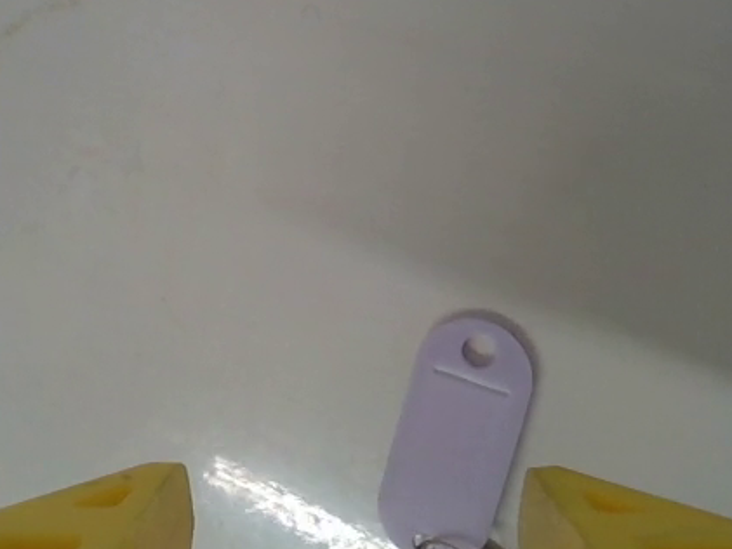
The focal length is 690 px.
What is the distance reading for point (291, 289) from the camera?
0.14 meters

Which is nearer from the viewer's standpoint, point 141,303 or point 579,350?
point 579,350

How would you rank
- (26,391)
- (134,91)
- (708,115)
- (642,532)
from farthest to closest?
(26,391), (134,91), (708,115), (642,532)

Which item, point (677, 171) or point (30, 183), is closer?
point (677, 171)

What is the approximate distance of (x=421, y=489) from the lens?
5.37 inches

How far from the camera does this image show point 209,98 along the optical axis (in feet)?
0.47

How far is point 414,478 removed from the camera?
0.14 metres

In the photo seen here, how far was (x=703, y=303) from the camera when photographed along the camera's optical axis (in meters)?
0.12

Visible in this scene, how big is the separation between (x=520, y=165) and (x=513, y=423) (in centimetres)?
4.7

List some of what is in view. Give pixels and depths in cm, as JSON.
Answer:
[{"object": "lilac key", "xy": [459, 435], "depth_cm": 13.2}]

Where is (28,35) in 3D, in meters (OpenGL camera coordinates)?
(-0.080, 0.057, -0.157)

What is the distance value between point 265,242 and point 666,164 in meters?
0.08

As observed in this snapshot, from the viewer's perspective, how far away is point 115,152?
0.501 ft

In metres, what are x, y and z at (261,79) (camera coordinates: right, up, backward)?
(-0.021, 0.040, -0.138)

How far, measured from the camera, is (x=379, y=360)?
0.448 ft

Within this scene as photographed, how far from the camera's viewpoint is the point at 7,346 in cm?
17.1

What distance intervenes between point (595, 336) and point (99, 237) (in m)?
0.11

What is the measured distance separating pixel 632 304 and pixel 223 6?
0.10 m
